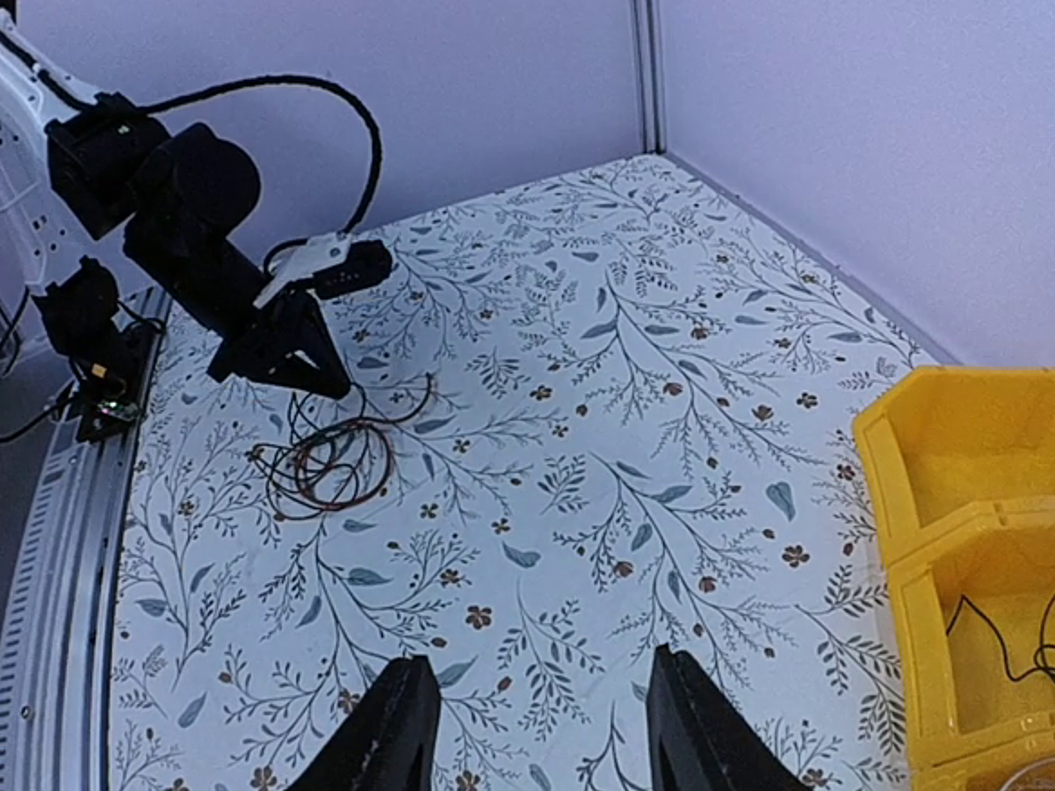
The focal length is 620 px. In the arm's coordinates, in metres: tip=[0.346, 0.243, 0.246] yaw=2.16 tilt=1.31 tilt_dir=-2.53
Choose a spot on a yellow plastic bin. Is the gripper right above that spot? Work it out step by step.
Yellow plastic bin: pixel (1007, 560)
Spot straight below the gripper: below the image
Offset right in the image ≈ 0.250 m
Offset up in the image ≈ 0.090 m
Image right, in the arm's axes = (cos(yaw), sin(yaw)) = (cos(2.16), sin(2.16)) = (-0.556, 0.831)
Image up, in the arm's axes = (-sin(yaw), cos(yaw)) = (-0.831, -0.556)
Move = offset right × image right + offset up × image up = 0.250 × (-0.556, 0.831) + 0.090 × (-0.831, -0.556) = (-0.214, 0.158) m
Target = tip + move = (0.346, 0.243) + (-0.214, 0.158) = (0.132, 0.401) m
Length of the move = √((-0.214)² + 0.158²) = 0.266 m
Lined up (within 0.02 m)? 0.266 ≥ 0.02, so no
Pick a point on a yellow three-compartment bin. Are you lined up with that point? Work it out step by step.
Yellow three-compartment bin: pixel (983, 459)
Spot straight below the gripper: below the image
Offset right in the image ≈ 0.310 m
Offset up in the image ≈ 0.193 m
Image right, in the arm's axes = (cos(yaw), sin(yaw)) = (cos(2.16), sin(2.16)) = (-0.556, 0.831)
Image up, in the arm's axes = (-sin(yaw), cos(yaw)) = (-0.831, -0.556)
Move = offset right × image right + offset up × image up = 0.310 × (-0.556, 0.831) + 0.193 × (-0.831, -0.556) = (-0.333, 0.150) m
Target = tip + move = (0.346, 0.243) + (-0.333, 0.150) = (0.013, 0.393) m
Length of the move = √((-0.333)² + 0.150²) = 0.365 m
Lined up (within 0.02 m)? 0.365 ≥ 0.02, so no
